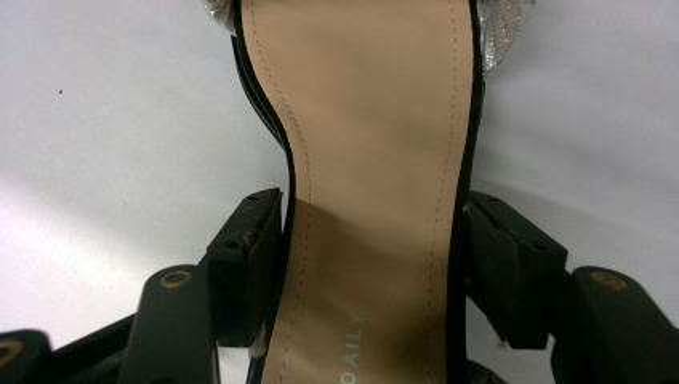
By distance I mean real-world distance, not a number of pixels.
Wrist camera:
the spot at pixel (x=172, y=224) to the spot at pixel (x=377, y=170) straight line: 87mm
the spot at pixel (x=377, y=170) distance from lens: 102mm
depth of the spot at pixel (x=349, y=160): 104mm
